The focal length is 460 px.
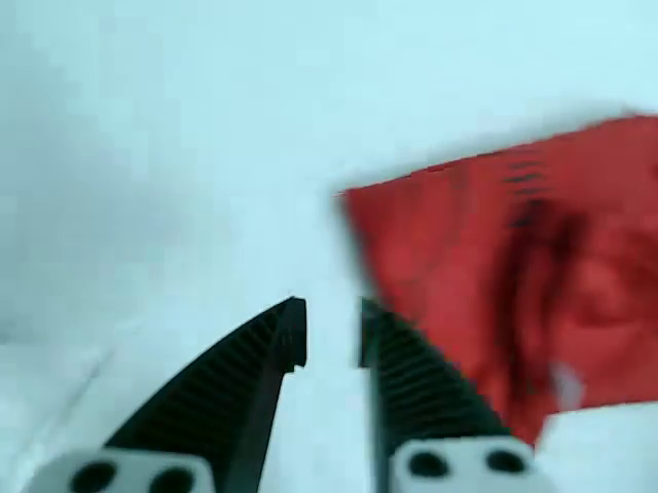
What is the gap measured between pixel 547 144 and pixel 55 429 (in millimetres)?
317

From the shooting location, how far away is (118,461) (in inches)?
2.89

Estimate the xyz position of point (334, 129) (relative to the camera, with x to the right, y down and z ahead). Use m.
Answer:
(0.003, -0.059, 0.237)

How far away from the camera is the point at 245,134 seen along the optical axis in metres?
0.242

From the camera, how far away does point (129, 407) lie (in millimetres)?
270

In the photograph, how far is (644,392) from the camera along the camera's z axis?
23.7 centimetres

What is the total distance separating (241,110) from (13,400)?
0.220 meters

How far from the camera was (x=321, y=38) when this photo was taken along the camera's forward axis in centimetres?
23.3

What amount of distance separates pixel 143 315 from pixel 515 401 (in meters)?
0.208

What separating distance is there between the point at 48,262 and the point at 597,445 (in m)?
0.315

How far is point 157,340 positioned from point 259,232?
0.086m

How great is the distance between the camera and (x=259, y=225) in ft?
0.812

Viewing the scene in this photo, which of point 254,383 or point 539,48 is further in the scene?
point 539,48

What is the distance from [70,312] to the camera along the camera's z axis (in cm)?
26.6

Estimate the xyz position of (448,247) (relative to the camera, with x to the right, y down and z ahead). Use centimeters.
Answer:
(6.2, 0.1, 23.8)

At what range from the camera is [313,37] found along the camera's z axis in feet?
0.765

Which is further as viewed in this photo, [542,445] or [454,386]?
[542,445]

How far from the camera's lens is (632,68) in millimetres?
220

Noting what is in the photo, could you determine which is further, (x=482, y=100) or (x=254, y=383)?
(x=482, y=100)

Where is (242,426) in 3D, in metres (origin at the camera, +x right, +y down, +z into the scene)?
(-0.016, 0.033, 0.085)

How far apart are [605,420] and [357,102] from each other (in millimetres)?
209
